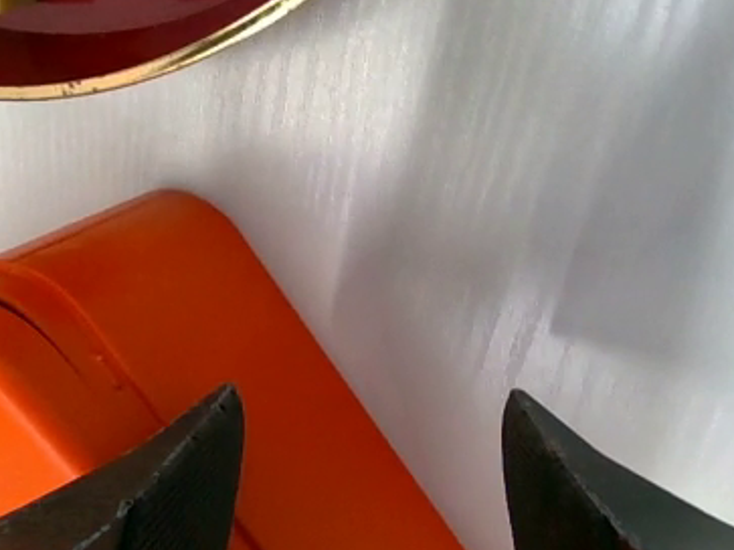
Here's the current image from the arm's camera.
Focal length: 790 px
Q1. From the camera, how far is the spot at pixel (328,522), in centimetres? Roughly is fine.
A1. 16

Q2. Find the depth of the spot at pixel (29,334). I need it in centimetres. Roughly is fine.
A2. 14

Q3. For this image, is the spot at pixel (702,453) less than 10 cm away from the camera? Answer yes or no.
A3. no

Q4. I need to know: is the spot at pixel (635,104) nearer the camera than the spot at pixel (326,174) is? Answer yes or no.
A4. yes

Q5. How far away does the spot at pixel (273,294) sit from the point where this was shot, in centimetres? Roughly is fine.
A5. 18

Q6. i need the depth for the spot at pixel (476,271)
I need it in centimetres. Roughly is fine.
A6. 17

